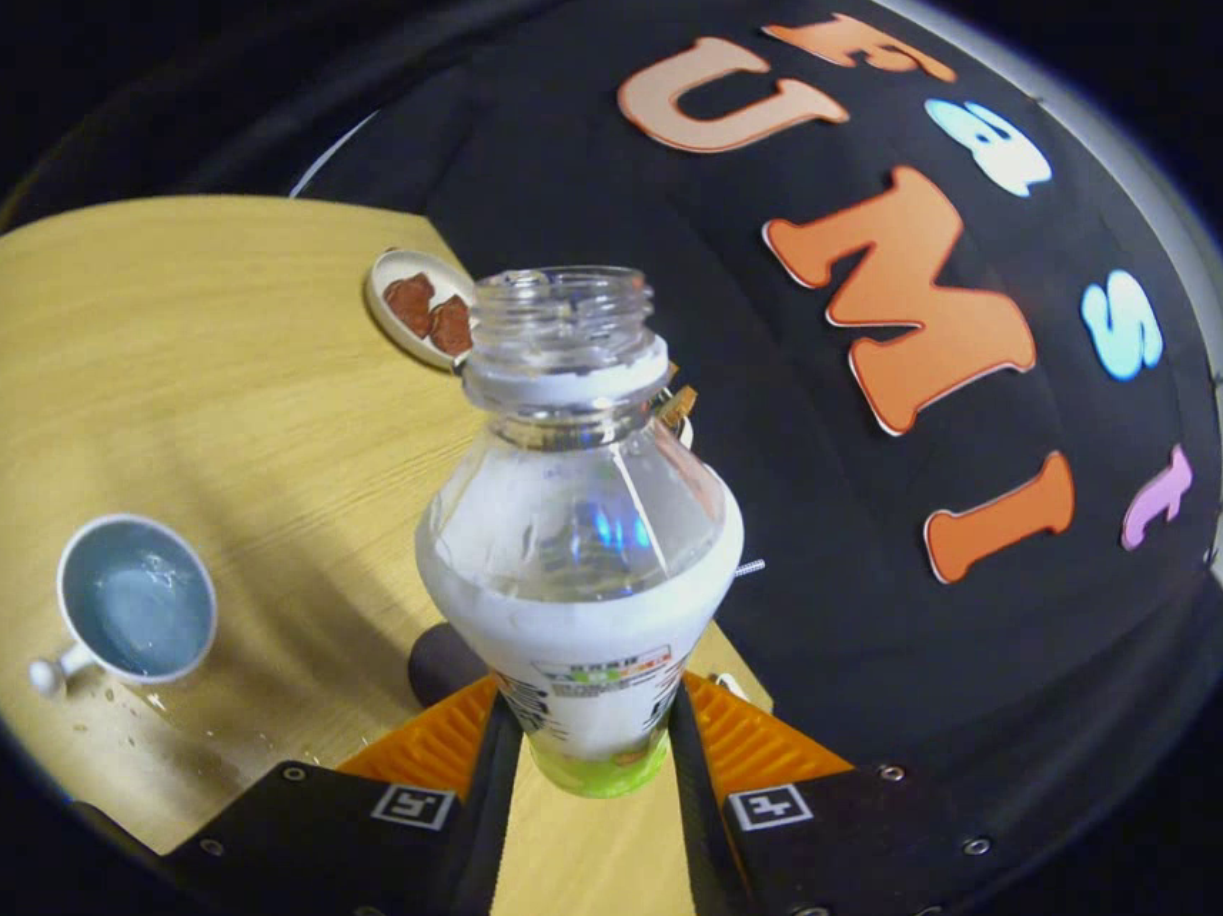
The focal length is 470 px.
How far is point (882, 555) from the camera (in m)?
0.57
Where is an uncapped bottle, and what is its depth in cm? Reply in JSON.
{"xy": [580, 554], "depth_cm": 7.1}
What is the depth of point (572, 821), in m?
0.30
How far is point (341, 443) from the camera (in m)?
0.35
